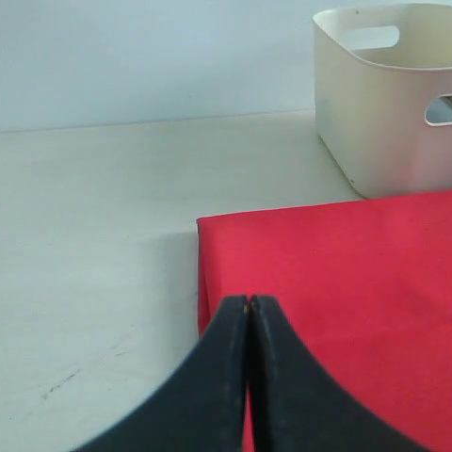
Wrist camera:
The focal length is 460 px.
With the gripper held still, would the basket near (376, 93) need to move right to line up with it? no
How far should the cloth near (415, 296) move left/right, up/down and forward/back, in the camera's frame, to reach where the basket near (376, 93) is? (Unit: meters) left by 0.015 meters / up by 0.167 meters / forward by 0.053 meters
